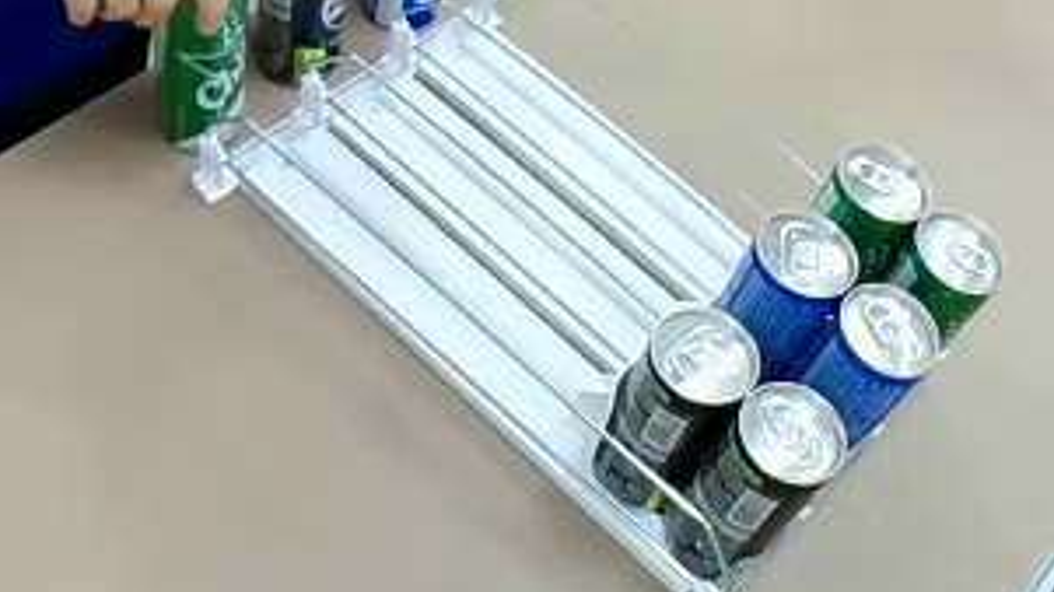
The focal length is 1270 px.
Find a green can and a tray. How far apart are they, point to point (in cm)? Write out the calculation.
Green can: at (873, 194), depth ≈ 60.9 cm
Tray: at (484, 204), depth ≈ 73.5 cm
Offset across the image ≈ 19.7 cm
Depth offset = 73.5 − 60.9 = 12.6 cm
Distance = √(offset across the image² + depth offset²) = √(19.7² + 12.6²) = 23.4 cm
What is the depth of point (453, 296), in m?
0.701
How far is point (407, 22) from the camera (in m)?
0.793
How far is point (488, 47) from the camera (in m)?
0.796
